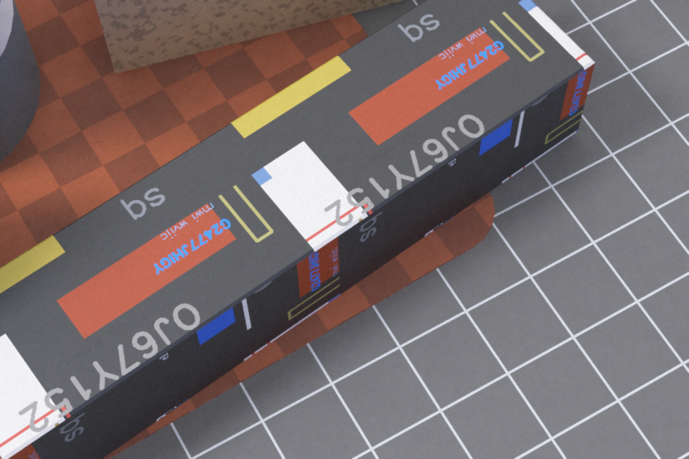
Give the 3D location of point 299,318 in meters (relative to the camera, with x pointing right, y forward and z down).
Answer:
(-0.013, 0.412, 0.027)

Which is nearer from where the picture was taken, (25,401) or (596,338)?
(25,401)

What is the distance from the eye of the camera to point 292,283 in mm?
389

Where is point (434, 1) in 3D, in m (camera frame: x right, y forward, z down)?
(0.027, 0.421, -0.070)

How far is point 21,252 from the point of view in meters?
0.428

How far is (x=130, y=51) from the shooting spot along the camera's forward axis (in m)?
0.450

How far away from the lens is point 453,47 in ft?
1.355

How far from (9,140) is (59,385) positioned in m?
0.108

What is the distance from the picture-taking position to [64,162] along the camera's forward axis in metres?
0.443

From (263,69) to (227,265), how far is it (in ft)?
0.331

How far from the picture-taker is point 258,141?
39.9cm

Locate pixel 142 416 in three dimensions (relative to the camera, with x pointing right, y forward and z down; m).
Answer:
(-0.057, 0.391, 0.053)

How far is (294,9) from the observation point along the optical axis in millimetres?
456

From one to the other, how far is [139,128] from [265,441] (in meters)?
0.115

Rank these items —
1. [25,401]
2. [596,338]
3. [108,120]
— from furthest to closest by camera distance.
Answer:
[108,120] > [596,338] > [25,401]

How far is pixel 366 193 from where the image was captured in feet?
1.280

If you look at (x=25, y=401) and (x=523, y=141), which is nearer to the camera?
(x=25, y=401)

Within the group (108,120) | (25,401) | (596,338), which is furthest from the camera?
(108,120)

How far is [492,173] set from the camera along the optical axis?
0.425 meters

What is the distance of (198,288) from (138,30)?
106mm

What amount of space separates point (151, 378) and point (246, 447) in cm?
4.0

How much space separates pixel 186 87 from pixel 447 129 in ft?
0.331
